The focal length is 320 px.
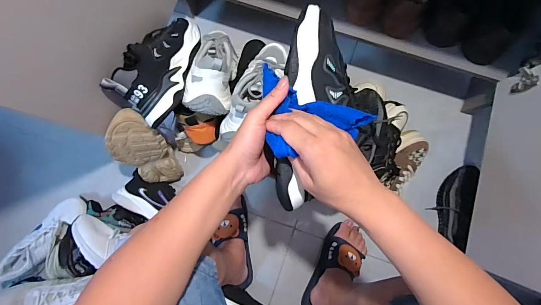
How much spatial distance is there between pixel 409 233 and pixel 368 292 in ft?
0.813

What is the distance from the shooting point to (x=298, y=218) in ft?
2.785

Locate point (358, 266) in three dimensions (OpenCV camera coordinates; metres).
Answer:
(0.205, 0.266, 0.766)

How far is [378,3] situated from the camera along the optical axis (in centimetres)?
66.1

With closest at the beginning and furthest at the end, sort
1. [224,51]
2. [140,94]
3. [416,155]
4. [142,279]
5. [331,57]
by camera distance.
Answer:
1. [142,279]
2. [331,57]
3. [140,94]
4. [224,51]
5. [416,155]

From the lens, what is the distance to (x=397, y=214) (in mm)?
338

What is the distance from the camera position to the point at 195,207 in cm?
35.5

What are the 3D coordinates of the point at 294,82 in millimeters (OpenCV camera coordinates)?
(30, -90, 417)

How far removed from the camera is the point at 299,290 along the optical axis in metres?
0.832

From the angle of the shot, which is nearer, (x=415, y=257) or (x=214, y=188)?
(x=415, y=257)

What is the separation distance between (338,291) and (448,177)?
1.409 feet

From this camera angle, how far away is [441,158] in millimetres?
864

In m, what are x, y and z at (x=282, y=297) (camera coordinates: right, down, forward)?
(0.030, 0.374, 0.828)

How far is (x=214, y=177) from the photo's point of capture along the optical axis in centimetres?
36.9

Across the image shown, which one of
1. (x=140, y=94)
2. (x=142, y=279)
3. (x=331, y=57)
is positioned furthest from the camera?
(x=140, y=94)

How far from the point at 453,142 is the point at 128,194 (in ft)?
2.756

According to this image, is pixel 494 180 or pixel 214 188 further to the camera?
pixel 494 180

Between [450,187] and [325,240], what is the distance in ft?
1.110

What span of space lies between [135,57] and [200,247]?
1.305ft

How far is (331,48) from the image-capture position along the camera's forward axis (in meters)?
0.433

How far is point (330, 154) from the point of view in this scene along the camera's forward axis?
336mm

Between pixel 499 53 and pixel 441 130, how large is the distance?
0.749ft

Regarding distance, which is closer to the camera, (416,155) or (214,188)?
(214,188)
